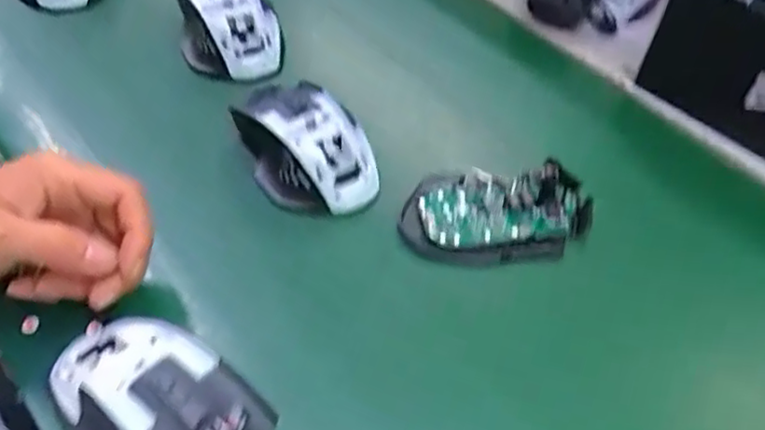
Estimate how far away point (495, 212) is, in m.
0.402
